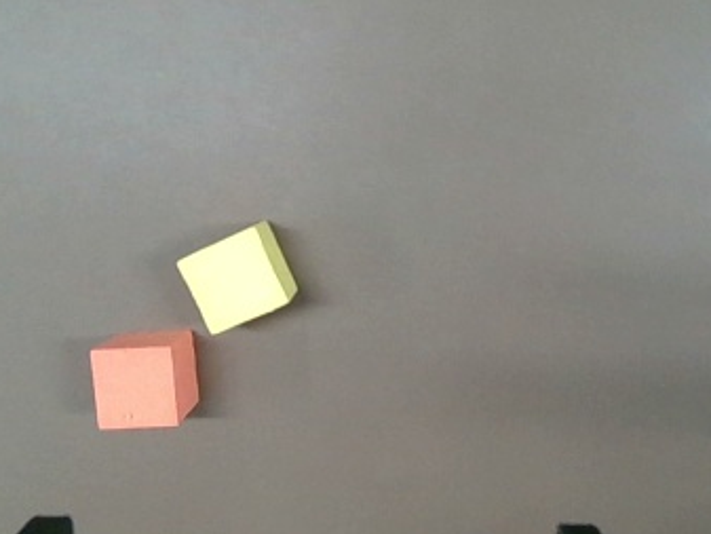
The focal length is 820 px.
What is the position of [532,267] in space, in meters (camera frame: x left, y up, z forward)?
(-0.137, 0.000, 0.630)

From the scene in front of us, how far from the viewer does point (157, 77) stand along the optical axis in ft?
2.043

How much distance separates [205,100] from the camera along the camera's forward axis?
623 mm

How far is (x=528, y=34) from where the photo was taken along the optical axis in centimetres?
60.6

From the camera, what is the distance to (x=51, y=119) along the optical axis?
631 mm

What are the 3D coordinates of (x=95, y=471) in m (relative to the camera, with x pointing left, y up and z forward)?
(0.211, -0.167, 0.669)

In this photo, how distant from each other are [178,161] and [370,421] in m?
0.253

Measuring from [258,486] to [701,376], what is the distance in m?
0.362

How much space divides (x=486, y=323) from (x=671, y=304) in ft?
0.473

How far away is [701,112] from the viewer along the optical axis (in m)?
0.608

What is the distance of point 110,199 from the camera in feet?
2.091

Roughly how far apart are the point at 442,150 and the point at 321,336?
0.172 m

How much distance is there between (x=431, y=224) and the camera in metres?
0.629

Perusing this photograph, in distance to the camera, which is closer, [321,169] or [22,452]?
[321,169]

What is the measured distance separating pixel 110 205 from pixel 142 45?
125mm

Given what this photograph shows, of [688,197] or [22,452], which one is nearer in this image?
[688,197]

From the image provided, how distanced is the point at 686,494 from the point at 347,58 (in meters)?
0.436

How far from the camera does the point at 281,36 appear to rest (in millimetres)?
615

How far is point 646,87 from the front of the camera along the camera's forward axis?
23.92 inches

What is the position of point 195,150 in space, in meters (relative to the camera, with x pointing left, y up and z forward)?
(0.123, 0.089, 0.629)
